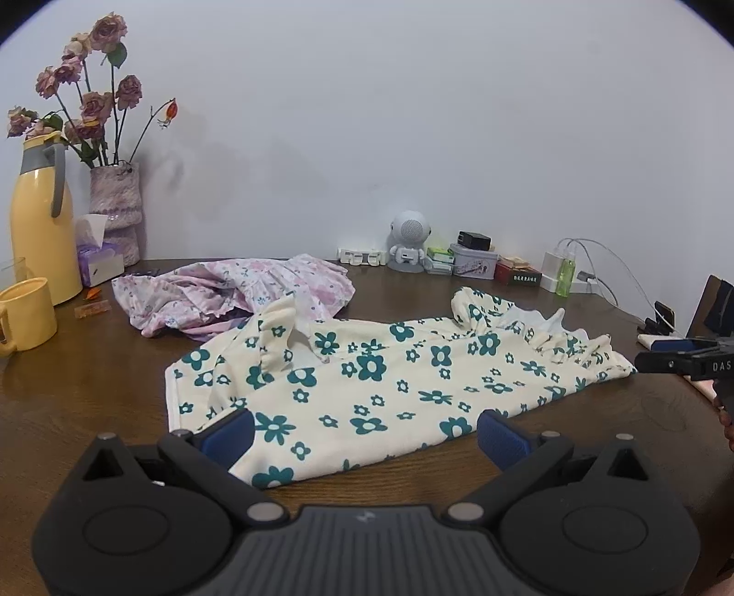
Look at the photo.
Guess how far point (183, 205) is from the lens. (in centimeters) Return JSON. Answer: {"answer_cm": 68.7}
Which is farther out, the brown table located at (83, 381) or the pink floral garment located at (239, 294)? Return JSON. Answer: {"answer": "pink floral garment"}
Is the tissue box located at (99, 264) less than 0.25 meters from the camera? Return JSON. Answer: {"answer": false}
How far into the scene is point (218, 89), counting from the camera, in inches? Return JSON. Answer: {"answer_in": 22.8}
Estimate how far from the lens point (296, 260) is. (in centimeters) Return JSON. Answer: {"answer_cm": 52.1}
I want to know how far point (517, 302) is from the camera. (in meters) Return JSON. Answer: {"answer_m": 0.629}
